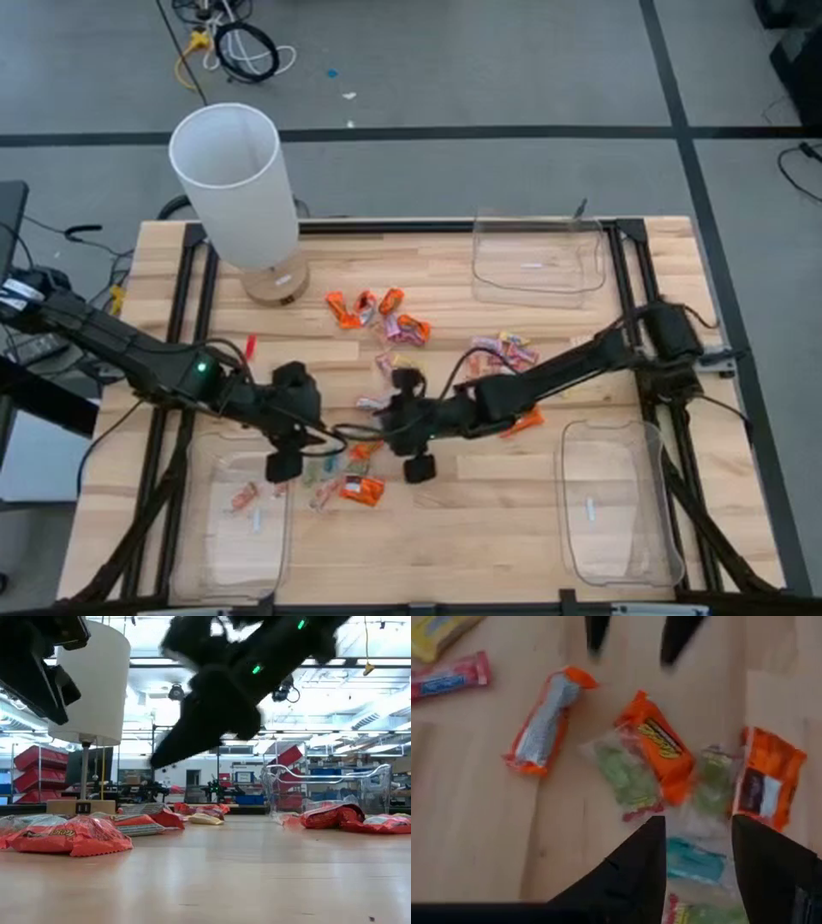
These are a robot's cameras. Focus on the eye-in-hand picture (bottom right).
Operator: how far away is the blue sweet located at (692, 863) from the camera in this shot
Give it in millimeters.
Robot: Looks like 207 millimeters.
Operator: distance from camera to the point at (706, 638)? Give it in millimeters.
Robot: 261 millimeters.
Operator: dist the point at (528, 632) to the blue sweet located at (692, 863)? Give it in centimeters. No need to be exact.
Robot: Approximately 20 centimeters.
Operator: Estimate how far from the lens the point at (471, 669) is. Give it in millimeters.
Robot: 237 millimeters, roughly.
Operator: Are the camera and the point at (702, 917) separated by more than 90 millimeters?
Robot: Yes
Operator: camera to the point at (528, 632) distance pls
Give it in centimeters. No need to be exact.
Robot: The point at (528, 632) sits about 26 centimeters away.
